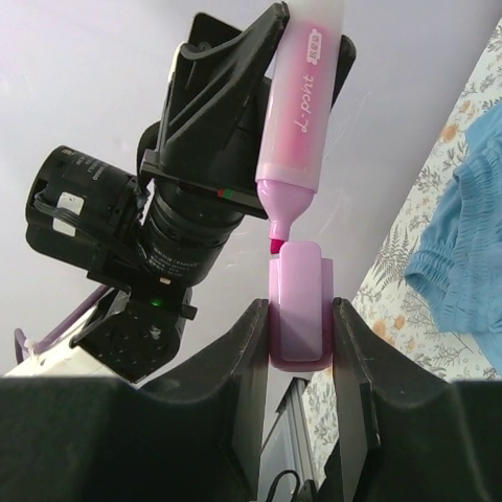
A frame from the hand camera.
[request] Let me know the length of the lilac cap located at (300, 274). Roughly is fine.
[reply] 4 cm.
[request] Grasp planning: width of the lilac cap located at (300, 274)? Roughly is fine.
[reply] 2 cm.
[request] depth from camera for the pink-capped highlighter located at (307, 52)
Roughly is fine.
[reply] 15 cm.
